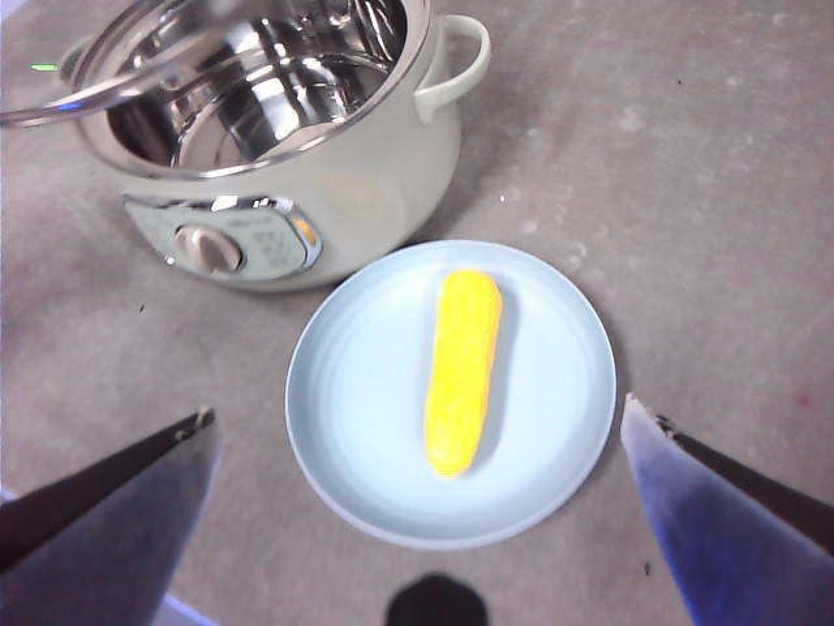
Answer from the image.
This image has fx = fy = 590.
Prompt: How long is it, the corn? Use centimeters.
Response: Around 12.7 centimetres

Prompt: What depth does the camera see the corn at? Use centimeters.
Response: Around 33.8 centimetres

Prompt: Determine whether the corn is narrower than 2 centimetres.
Response: No

Prompt: Please determine how far apart the steamer at pixel x=365, y=183 and the corn at pixel x=463, y=371 are. Use centimeters.
Response: Around 12.7 centimetres

Prompt: Depth of the steamer from the viewer? Use centimeters.
Response: Around 35.4 centimetres

